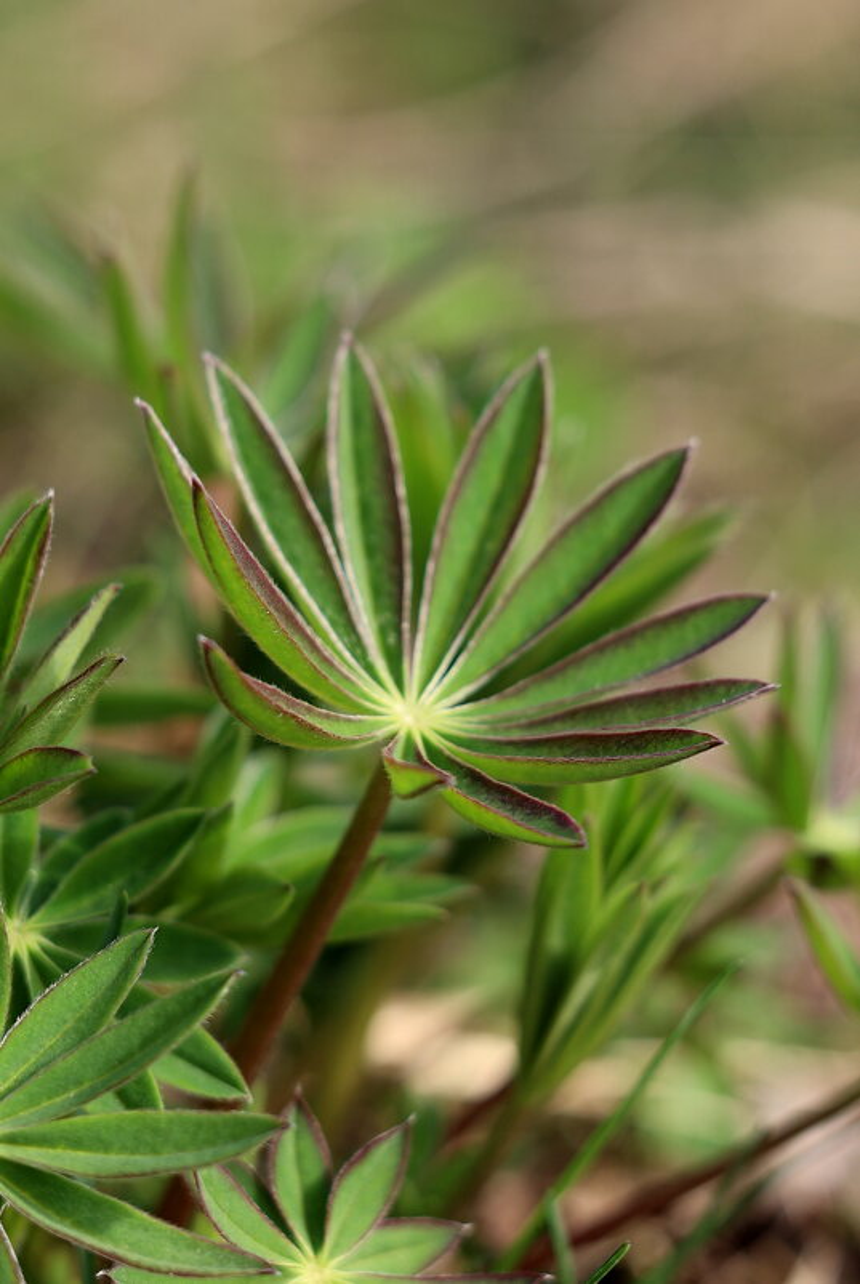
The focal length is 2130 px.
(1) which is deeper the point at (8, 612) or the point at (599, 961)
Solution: the point at (599, 961)
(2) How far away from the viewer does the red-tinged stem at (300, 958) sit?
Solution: around 21.4 cm
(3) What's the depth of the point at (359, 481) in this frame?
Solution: around 22.6 cm
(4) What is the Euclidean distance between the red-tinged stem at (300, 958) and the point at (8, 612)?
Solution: around 4.5 cm
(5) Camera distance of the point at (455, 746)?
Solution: around 20.7 cm
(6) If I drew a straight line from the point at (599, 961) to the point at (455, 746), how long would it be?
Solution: around 4.5 cm
